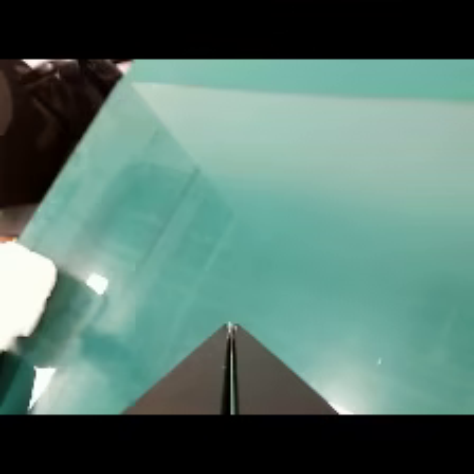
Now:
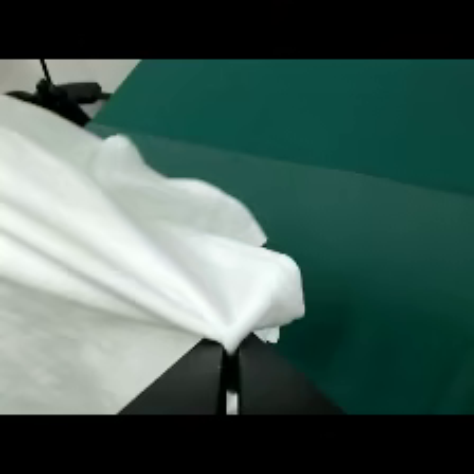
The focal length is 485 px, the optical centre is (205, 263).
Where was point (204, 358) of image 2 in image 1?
on the gripper
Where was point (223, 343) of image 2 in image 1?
moved
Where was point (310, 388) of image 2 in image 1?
on the gripper
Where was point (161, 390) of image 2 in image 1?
on the gripper
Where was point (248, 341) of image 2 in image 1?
on the gripper
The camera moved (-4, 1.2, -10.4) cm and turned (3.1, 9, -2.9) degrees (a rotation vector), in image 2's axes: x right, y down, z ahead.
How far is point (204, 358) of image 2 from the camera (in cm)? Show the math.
Match in image 1: it moves with the camera, so can't triangulate
Depth by eye ≈ 13.5 cm
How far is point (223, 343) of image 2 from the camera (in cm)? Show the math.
Match in image 1: it moved, so can't triangulate
Depth by eye ≈ 14.5 cm
